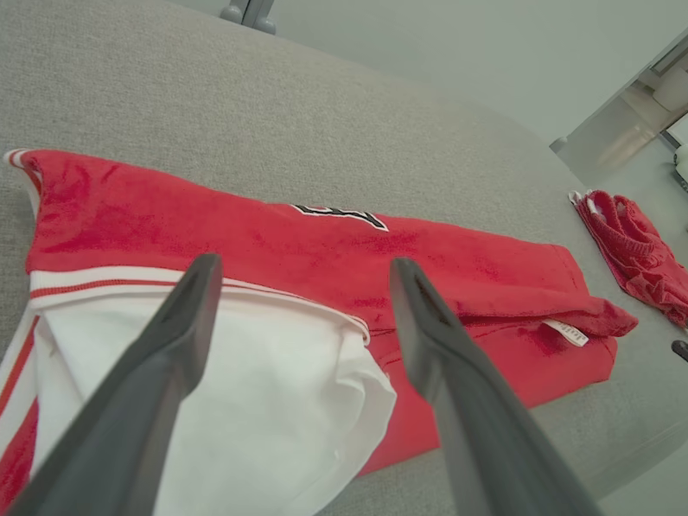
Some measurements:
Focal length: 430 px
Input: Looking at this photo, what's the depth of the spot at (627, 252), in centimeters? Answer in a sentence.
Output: The image puts the spot at (627, 252) at a depth of 51.3 cm.
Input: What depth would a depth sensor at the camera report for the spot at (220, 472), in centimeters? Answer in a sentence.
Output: In camera coordinates, the spot at (220, 472) has a depth of 16.4 cm.
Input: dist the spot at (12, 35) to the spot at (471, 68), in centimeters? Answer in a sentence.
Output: The segment joining the spot at (12, 35) and the spot at (471, 68) has a length of 96.1 cm.
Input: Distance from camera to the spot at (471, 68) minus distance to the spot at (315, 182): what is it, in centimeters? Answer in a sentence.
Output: The camera's distance to the spot at (471, 68) is greater than its distance to the spot at (315, 182) by 69.2 cm.
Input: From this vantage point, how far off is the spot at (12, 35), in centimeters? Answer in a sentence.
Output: The spot at (12, 35) has a depth from the camera of 24.0 cm.
